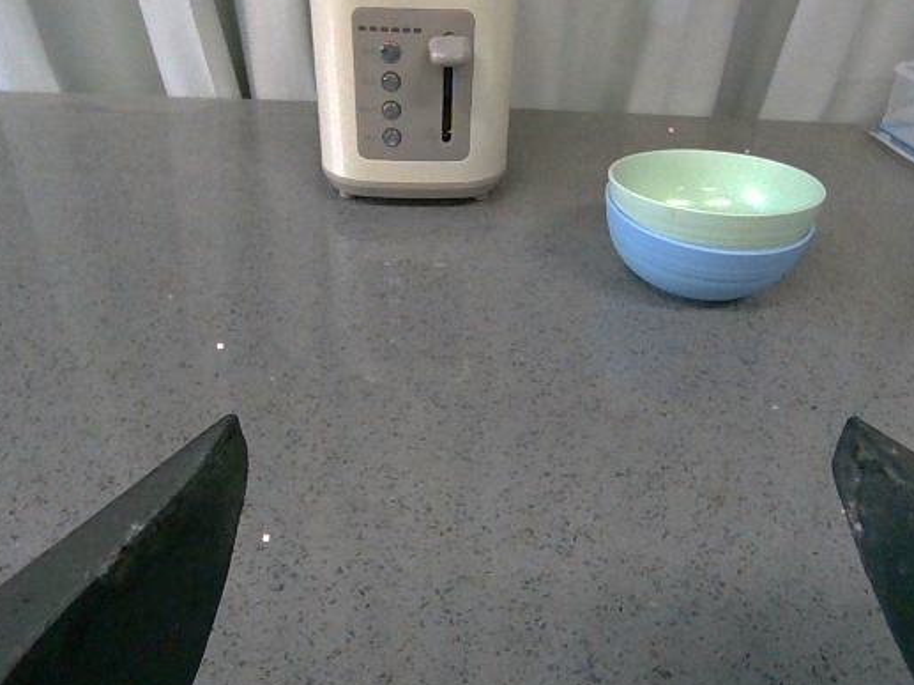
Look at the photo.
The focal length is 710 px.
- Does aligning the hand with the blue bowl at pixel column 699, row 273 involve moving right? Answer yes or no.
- yes
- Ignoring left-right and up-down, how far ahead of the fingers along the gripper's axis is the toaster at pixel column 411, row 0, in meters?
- Ignoring sideways offset, the toaster at pixel column 411, row 0 is ahead of the fingertips along the approach axis by 0.438 meters.
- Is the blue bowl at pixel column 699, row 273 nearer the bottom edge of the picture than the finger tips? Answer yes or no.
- No.
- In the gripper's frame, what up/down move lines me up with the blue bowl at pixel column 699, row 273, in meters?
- For the arm to point straight at the blue bowl at pixel column 699, row 273, its up/down shift in the end effector's frame is 0.134 meters down.
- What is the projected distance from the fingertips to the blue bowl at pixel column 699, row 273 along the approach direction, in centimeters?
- Ignoring sideways offset, the blue bowl at pixel column 699, row 273 is ahead of the fingertips along the approach axis by 29.8 centimeters.
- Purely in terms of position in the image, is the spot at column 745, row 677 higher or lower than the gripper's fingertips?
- The spot at column 745, row 677 is lower in the image.
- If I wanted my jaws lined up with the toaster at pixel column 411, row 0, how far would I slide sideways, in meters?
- For the fingers to line up with the toaster at pixel column 411, row 0, the hand should shift 0.047 meters to the left.
